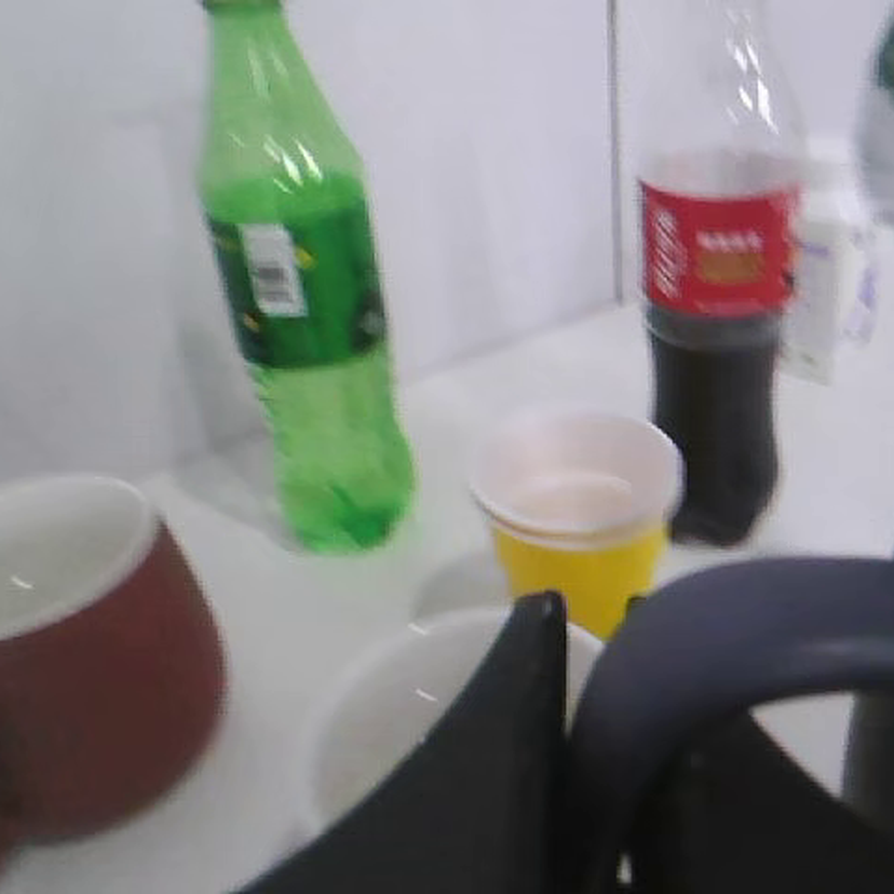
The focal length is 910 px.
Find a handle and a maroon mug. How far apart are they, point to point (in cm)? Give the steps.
Handle: at (777, 624), depth ≈ 8.0 cm
Maroon mug: at (79, 652), depth ≈ 26.1 cm
Offset across the image ≈ 16.4 cm
Depth offset = 26.1 - 8.0 = 18.1 cm
Straight-line distance = √(offset across the image² + depth offset²) = √(16.4² + 18.1²) = 24.4 cm
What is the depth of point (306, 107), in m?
0.33
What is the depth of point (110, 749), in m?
0.28
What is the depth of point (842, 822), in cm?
7.0
